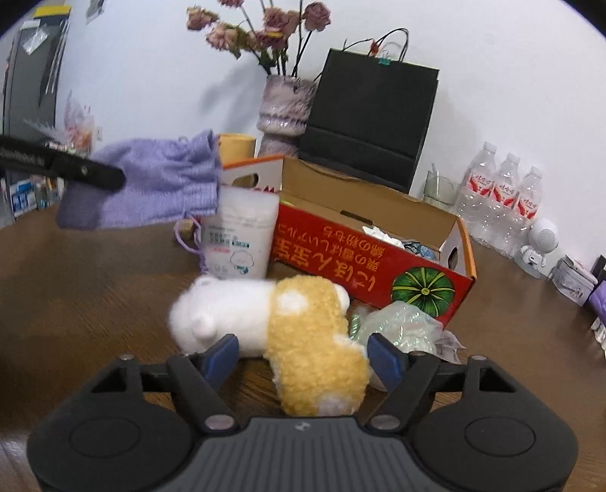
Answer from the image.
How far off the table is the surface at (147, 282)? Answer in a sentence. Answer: It's 0.0 cm up.
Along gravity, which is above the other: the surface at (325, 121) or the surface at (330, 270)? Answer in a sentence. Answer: The surface at (325, 121) is higher.
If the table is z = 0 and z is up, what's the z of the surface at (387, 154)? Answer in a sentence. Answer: It's 11.5 cm up.
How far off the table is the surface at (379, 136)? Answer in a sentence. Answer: Its height is 14.9 cm.
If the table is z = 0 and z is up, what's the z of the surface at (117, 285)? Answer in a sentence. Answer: Its height is 0.0 cm.
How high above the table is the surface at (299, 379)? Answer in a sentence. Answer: It's 5.6 cm up.
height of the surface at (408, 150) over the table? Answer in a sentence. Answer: Its height is 13.9 cm.
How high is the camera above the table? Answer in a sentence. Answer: The camera is at 16.7 cm.
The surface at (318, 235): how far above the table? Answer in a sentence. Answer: It's 5.5 cm up.
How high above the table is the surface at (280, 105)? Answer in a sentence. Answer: It's 16.6 cm up.
